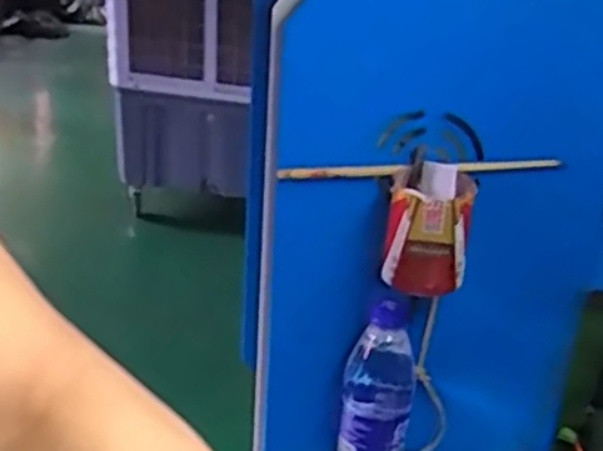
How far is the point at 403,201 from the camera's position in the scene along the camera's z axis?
63.9 centimetres

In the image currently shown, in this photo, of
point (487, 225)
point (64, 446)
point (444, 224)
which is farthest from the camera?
point (487, 225)

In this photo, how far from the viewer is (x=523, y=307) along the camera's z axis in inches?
29.79

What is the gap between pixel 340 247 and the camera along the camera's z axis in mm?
744

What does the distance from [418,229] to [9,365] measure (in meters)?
0.40

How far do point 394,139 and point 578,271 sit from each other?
7.89 inches

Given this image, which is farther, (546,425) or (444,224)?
(546,425)

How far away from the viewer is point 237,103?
2.95 metres

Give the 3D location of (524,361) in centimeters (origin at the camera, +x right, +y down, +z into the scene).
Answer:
(21.2, 12.9, 77.8)

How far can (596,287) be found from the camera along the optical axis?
2.376 ft

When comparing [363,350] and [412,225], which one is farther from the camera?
[363,350]

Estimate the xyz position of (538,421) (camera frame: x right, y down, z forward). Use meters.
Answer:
(0.230, 0.191, 0.790)

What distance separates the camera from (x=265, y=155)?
0.76 m

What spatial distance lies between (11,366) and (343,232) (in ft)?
1.55

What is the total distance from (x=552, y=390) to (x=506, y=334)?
7.4 cm

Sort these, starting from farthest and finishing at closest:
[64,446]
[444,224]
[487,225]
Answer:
[487,225] → [444,224] → [64,446]

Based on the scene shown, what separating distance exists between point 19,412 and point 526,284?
21.06 inches

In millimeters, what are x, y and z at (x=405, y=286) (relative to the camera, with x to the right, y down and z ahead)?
(83, 49, 661)

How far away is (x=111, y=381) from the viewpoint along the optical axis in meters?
0.32

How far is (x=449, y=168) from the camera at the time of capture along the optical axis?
66.9 cm

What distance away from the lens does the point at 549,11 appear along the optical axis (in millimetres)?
771

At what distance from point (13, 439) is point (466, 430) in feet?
1.87

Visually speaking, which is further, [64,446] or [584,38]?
[584,38]
